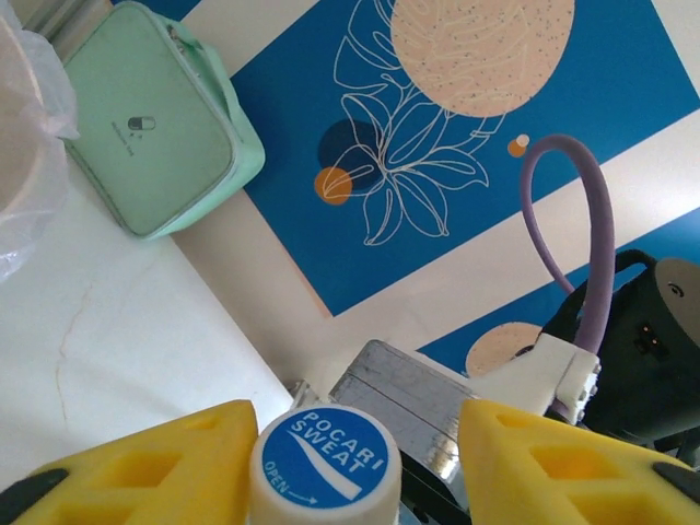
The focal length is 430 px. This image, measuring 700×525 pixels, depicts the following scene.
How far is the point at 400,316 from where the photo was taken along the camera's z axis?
739mm

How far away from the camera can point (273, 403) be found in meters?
0.710

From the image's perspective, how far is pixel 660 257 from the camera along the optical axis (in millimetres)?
628

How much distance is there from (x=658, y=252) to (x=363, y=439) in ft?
2.331

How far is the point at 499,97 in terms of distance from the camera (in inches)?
23.84

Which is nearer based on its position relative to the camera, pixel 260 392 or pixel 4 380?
pixel 4 380

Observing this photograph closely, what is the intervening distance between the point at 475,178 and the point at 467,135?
65 mm

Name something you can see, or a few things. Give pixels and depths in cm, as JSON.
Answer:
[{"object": "bin", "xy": [22, 142], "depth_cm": 20.0}, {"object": "wall panel", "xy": [470, 164], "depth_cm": 64.0}]

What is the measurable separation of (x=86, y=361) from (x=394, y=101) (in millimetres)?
525

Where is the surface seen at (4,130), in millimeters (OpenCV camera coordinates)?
(-170, -64, 209)

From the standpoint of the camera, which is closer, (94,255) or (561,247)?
(94,255)

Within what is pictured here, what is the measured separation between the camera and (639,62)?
559 millimetres

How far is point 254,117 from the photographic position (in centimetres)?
68.1

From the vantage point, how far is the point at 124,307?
55.6 cm

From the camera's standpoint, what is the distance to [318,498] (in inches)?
2.69

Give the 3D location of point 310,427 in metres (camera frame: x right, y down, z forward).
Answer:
(-0.008, 0.031, 0.081)

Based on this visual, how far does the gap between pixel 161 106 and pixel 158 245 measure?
0.215m

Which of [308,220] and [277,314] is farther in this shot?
[277,314]
